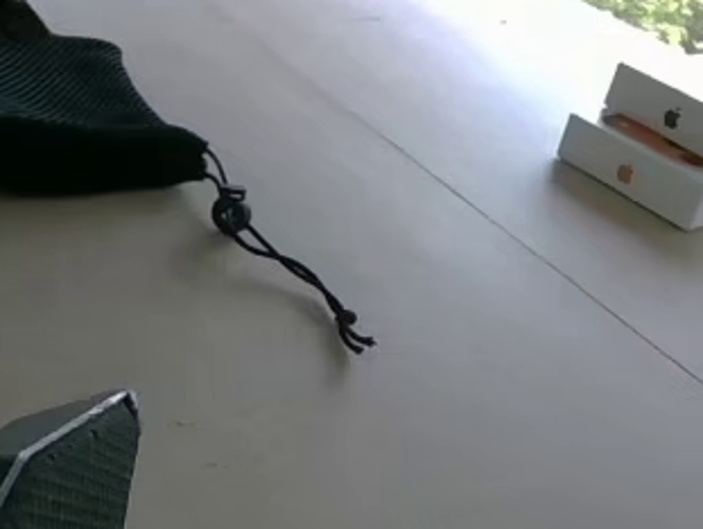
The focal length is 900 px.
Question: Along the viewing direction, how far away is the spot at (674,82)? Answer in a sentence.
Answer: In this image, the depth of the spot at (674,82) is roughly 19.3 inches.

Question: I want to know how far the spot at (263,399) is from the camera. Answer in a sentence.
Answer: The distance from the camera to the spot at (263,399) comes out to 11.3 inches.

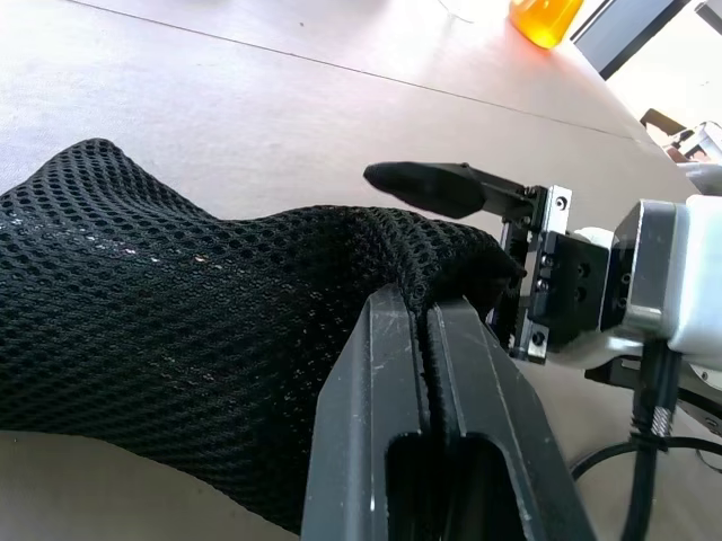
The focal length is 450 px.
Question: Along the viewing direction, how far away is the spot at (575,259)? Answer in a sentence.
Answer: In this image, the depth of the spot at (575,259) is roughly 6.1 inches.

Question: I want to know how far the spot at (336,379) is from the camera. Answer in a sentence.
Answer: The distance from the camera to the spot at (336,379) comes out to 2.6 inches.

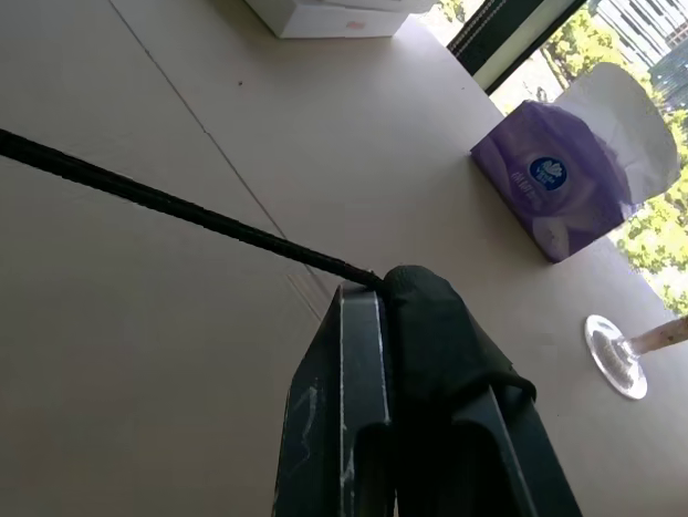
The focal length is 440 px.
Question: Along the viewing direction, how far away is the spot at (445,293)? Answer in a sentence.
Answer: In this image, the depth of the spot at (445,293) is roughly 2.9 inches.

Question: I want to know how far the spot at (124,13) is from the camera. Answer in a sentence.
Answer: The distance from the camera to the spot at (124,13) comes out to 8.4 inches.

